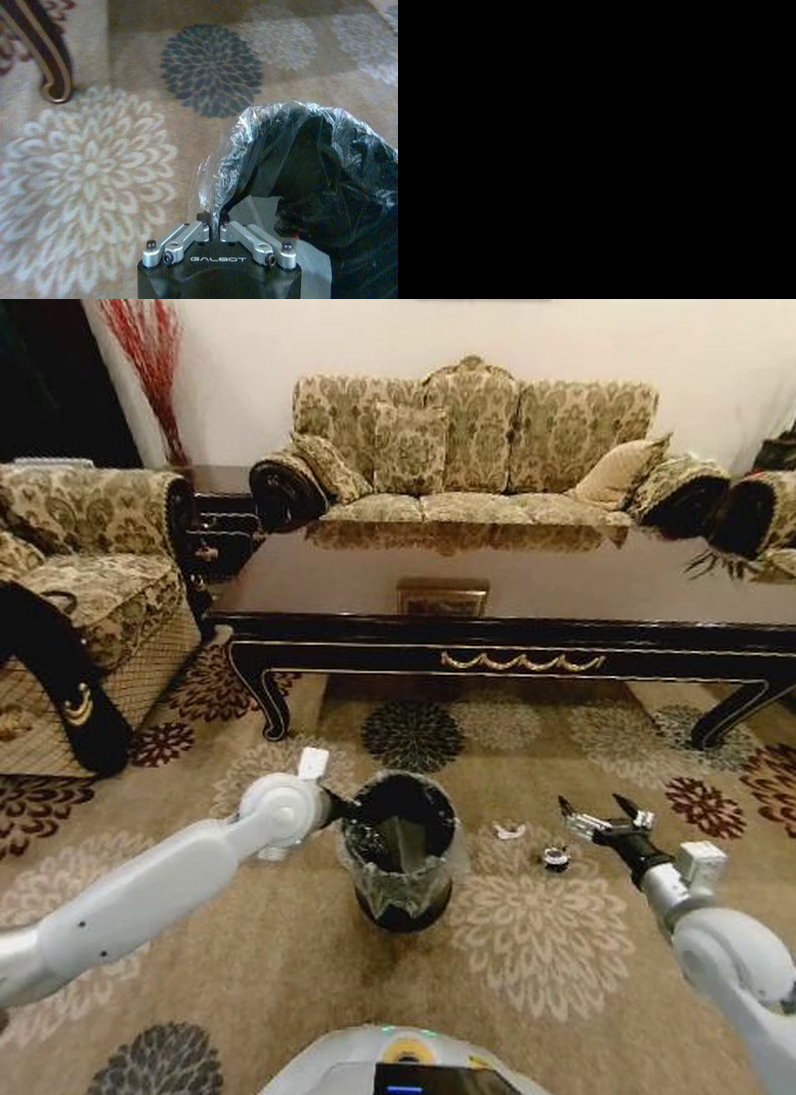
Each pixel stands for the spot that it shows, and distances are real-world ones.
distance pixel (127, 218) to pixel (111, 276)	0.10 metres
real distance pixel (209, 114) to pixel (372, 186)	0.46 metres
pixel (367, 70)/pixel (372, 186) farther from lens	pixel (367, 70)
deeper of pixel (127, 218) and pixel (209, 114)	pixel (209, 114)
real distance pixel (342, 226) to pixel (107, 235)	0.45 metres
